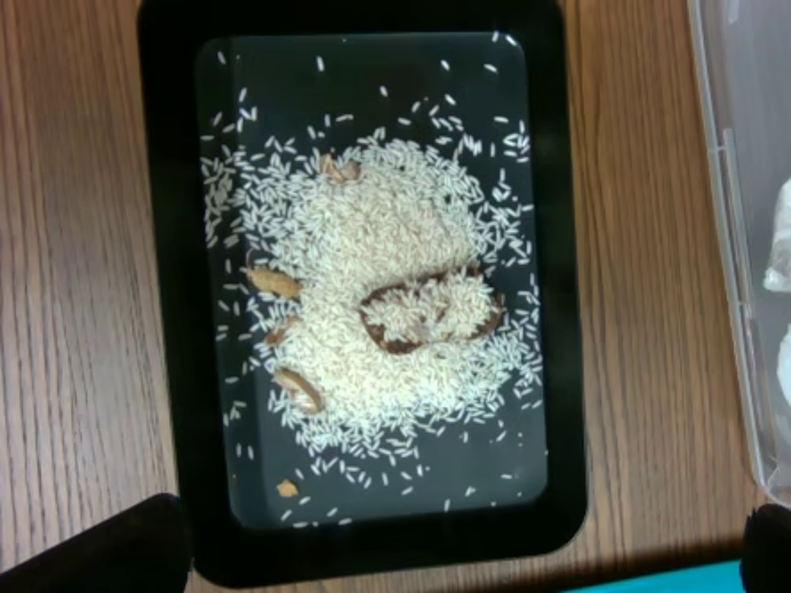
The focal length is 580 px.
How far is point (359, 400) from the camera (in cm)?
29.8
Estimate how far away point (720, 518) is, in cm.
33.0
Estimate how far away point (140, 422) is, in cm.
28.8
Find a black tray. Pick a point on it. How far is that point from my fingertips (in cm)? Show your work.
Where the fingertips would meet: at (464, 529), depth ≈ 9.5 cm
Black tray: at (250, 552), depth ≈ 29.4 cm
Ahead = object depth - fingertip depth = 29.4 - 9.5 = 19.9 cm
Right of the fingertips ≈ -11.1 cm
Down from the fingertips ≈ 8.3 cm
Distance = √(ahead² + right² + down²) = √(19.9² + (-11.1)² + 8.3²) = 24.3 cm
